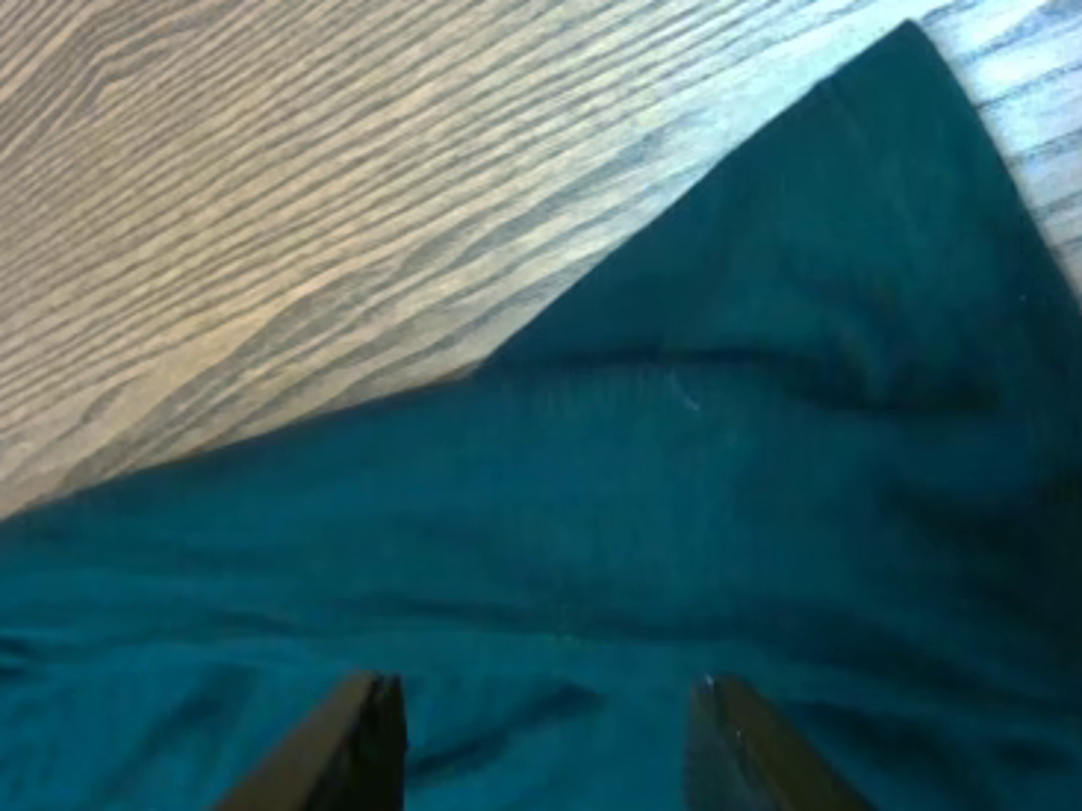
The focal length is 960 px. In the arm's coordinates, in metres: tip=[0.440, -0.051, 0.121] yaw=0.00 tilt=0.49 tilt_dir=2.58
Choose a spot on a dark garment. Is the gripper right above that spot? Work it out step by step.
Dark garment: at (768, 476)
Where the gripper would land: (775, 446)
Offset right in the picture ≈ -0.001 m
Offset up in the picture ≈ -0.007 m
Picture right, in the arm's axes = (cos(yaw), sin(yaw)) = (cos(0.00), sin(0.00)) = (1.000, 0.000)
Picture up, in the arm's axes = (-sin(yaw), cos(yaw)) = (0.000, 1.000)
Move = offset right × picture right + offset up × picture up = -0.001 × (1.000, 0.000) + (-0.007) × (0.000, 1.000) = (-0.001, -0.007) m
Goal = tip + move = (0.440, -0.051) + (-0.001, -0.007) = (0.439, -0.058) m
Distance to move = √((-0.001)² + (-0.007)²) = 0.007 m
Lined up (within 0.02 m)? 0.007 < 0.02, so yes
